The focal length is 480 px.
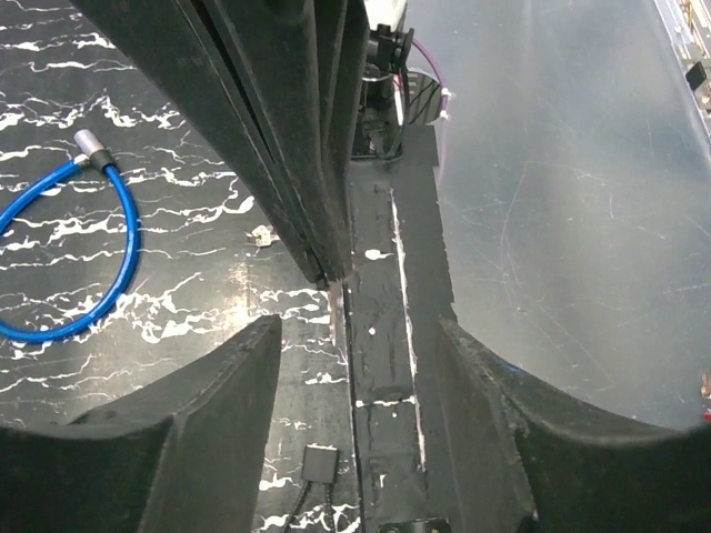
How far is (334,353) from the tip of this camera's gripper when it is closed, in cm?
36.8

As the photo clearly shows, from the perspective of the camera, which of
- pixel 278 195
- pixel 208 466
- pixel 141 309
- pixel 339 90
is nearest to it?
pixel 208 466

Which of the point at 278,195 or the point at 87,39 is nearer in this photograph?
the point at 278,195

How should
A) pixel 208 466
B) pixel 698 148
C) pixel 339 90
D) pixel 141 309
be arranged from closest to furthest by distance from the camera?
1. pixel 208 466
2. pixel 339 90
3. pixel 141 309
4. pixel 698 148

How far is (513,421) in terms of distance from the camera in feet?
0.24

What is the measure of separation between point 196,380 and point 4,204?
0.61 m

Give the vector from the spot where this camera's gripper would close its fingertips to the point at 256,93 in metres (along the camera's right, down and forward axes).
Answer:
(-0.020, -0.054, -0.052)

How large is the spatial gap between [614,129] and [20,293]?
754mm

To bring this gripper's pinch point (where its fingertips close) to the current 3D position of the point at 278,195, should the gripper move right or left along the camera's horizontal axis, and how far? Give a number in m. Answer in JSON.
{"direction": "left", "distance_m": 0.018}

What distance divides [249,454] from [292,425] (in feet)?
1.26

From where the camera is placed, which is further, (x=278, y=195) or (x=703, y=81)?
(x=703, y=81)

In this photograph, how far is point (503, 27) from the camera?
2.306 feet

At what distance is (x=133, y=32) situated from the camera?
0.284 feet

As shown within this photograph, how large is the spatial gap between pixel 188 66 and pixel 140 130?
58.6cm

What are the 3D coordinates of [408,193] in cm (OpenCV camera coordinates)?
(6.5, -8.8, 58.7)

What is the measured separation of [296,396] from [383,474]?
11.6cm

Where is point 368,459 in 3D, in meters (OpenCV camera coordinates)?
(0.013, 0.191, 0.472)

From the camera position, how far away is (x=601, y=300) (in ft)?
1.78

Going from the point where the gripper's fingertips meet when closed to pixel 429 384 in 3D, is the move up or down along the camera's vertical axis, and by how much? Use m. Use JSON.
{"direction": "down", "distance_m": 0.104}

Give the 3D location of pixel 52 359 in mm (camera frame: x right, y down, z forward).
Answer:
(-314, 96, 497)

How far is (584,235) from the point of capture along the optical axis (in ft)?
1.88

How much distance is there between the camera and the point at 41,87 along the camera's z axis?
0.63m

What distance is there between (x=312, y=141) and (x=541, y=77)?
66.7cm

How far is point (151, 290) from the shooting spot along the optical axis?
1.735 feet

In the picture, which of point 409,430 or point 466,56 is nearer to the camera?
point 409,430

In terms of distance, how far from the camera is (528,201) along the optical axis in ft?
1.93

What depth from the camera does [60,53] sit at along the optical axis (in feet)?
2.14
